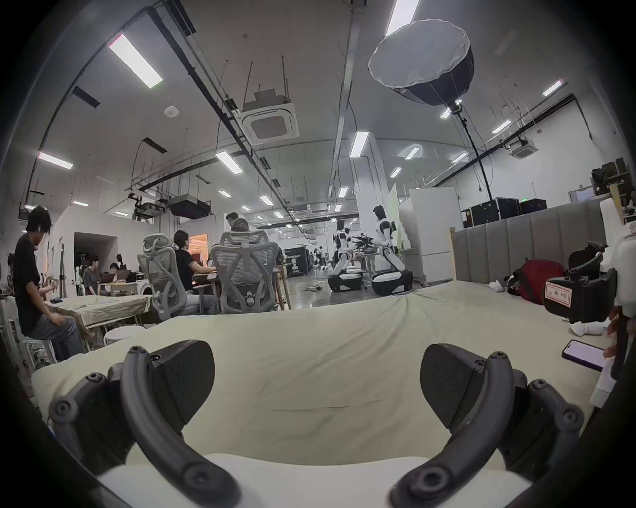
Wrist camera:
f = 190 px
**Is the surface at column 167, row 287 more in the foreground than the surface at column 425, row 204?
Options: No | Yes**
Yes

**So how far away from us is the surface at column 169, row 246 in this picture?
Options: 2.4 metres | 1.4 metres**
1.4 metres

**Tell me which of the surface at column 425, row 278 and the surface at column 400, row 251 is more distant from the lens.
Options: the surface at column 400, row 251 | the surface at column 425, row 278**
the surface at column 400, row 251

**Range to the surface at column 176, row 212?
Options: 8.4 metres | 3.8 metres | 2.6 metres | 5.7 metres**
5.7 metres

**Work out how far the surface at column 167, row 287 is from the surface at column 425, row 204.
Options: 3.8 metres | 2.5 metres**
3.8 metres

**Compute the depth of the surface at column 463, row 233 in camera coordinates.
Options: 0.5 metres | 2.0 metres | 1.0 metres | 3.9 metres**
1.0 metres

